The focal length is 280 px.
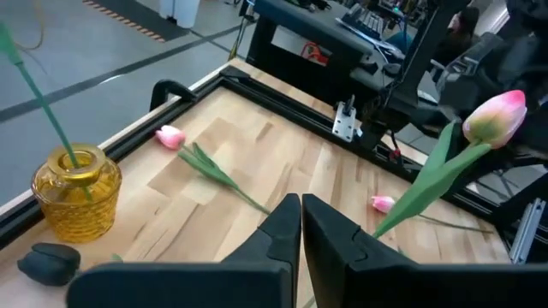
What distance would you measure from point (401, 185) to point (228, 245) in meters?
0.435

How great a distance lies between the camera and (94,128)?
1502 mm

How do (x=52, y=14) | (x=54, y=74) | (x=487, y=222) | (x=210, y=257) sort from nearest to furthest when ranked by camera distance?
1. (x=210, y=257)
2. (x=487, y=222)
3. (x=54, y=74)
4. (x=52, y=14)

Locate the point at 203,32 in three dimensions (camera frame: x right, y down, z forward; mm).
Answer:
(-786, -1331, 2969)

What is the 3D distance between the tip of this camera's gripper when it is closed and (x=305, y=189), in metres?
0.385

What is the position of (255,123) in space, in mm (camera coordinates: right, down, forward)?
(-44, -70, 586)

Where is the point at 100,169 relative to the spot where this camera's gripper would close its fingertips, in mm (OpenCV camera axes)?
(-176, -7, 151)

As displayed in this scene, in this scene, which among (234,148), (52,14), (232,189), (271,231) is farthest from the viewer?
(52,14)

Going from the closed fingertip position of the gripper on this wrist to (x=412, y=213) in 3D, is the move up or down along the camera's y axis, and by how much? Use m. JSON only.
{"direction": "down", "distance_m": 0.024}

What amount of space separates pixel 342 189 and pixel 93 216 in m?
0.399

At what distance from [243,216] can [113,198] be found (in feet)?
0.571

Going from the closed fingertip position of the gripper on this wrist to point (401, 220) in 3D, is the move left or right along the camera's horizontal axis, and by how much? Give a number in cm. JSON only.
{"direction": "right", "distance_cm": 8.7}

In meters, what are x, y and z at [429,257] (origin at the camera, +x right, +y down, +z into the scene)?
(0.267, 0.177, 0.480)

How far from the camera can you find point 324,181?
0.528 meters

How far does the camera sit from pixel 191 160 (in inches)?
16.98

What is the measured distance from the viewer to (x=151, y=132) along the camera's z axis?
43.9cm

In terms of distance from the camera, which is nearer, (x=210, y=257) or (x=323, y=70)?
(x=210, y=257)

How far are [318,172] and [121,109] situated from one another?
62.02 inches

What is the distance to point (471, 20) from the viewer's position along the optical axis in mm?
3007

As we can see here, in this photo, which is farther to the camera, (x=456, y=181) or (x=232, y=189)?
(x=232, y=189)

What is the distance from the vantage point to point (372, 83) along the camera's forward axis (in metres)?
0.884

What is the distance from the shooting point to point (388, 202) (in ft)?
1.678

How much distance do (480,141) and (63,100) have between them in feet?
6.385

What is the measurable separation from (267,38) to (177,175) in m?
1.173

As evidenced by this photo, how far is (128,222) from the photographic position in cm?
33.0

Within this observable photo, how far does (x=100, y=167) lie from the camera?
0.851 ft

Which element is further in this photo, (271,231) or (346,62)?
(346,62)
